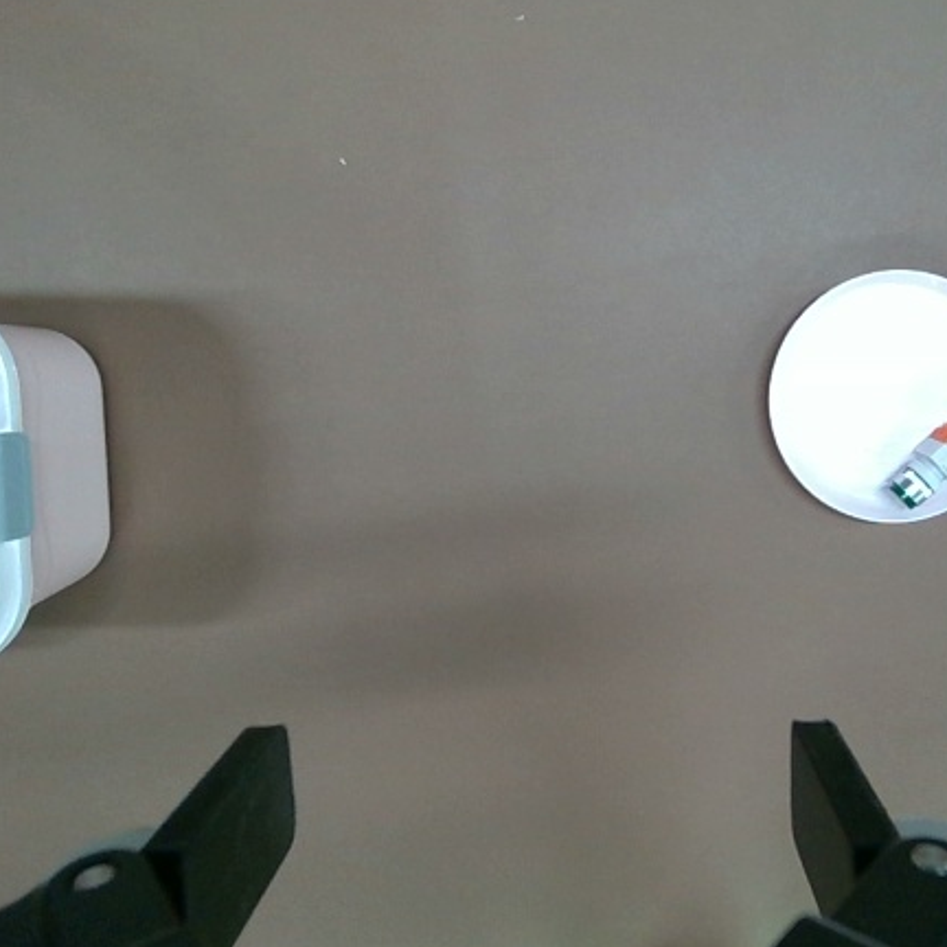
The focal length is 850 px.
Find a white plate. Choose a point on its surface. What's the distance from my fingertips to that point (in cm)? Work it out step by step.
Where the fingertips would meet: at (540, 739), depth ~ 16.4 cm
White plate: at (902, 351), depth ~ 62.6 cm
Forward = object depth - fingertip depth = 62.6 - 16.4 = 46.2 cm
Right of the fingertips ~ 23.7 cm
Down from the fingertips ~ -11.8 cm
Straight-line distance = sqrt(forward**2 + right**2 + down**2) = sqrt(46.2**2 + 23.7**2 + (-11.8)**2) = 53.2 cm
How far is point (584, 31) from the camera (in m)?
0.614
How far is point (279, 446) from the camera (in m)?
0.652
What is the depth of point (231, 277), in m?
0.640
